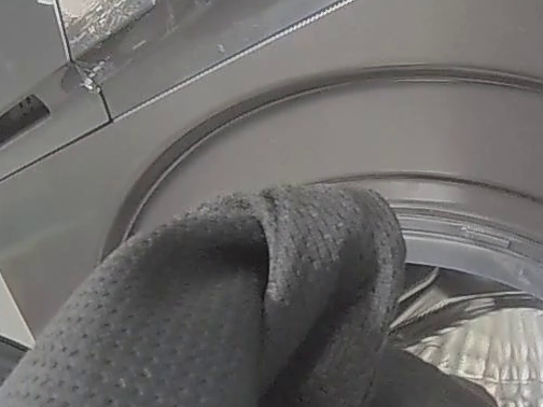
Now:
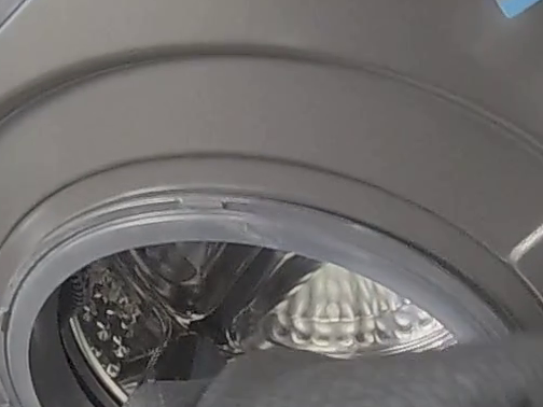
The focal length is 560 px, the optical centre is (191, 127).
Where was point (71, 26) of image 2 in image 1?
[416, 25]
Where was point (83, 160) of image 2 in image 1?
[367, 162]
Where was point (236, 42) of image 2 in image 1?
out of view
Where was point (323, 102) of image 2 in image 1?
out of view
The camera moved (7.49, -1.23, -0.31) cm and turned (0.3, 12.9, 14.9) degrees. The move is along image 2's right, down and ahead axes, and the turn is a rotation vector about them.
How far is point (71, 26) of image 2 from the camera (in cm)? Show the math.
In image 1: (416, 25)
Lens distortion: too large to triangulate
Estimated depth ≈ 22.3 cm
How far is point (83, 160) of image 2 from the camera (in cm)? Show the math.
In image 1: (367, 162)
Lens distortion: small
With the camera's turn undone = (367, 162) rotated by (-0.3, -12.9, -14.9) degrees = (240, 135)
Shift in x = 240 - 83 = 157 px
Pixels from centre = 240 - 191 = 49 px
Depth = (focal length * move right - pixels from centre * move ahead) / shift = (560 * 7.49 - 49 * (-0.31)) / 157 = (4194.4 - (-15.19)) / 157 = 4209.59 / 157 = 26.8 cm
